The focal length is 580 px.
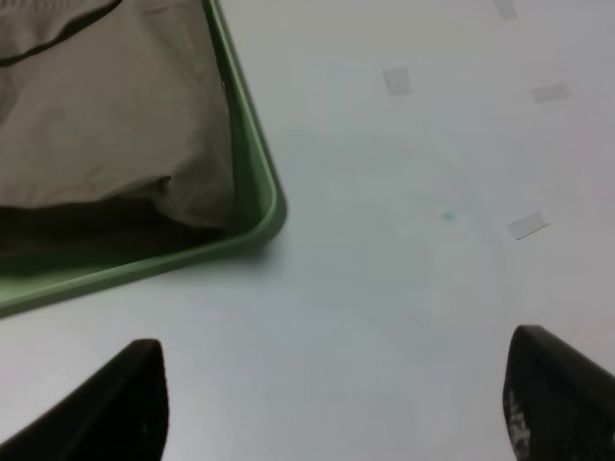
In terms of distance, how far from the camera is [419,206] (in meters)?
0.410

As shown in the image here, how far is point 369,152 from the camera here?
43.8cm

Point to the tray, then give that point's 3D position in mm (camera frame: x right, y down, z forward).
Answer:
[252, 183], at (-39, -32, 424)

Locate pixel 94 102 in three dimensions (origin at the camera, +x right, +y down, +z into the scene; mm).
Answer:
(-140, -83, 390)

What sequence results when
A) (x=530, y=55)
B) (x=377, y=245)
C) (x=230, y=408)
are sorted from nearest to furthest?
(x=230, y=408)
(x=377, y=245)
(x=530, y=55)

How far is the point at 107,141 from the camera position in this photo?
36.2 centimetres

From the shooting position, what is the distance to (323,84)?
0.477 m

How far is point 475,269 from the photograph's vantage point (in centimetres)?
38.3

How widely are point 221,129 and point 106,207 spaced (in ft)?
0.295

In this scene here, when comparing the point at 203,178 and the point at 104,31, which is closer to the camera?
the point at 203,178

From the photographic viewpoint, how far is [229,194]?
36.4cm

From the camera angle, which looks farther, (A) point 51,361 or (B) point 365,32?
(B) point 365,32

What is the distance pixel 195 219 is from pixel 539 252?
0.224m

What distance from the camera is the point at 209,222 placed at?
0.365 metres

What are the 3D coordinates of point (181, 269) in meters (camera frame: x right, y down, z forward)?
(-0.084, 0.028, 0.391)

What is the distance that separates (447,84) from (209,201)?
232 millimetres

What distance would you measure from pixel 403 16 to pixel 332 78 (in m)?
0.096

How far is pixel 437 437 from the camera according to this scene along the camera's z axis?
328 millimetres
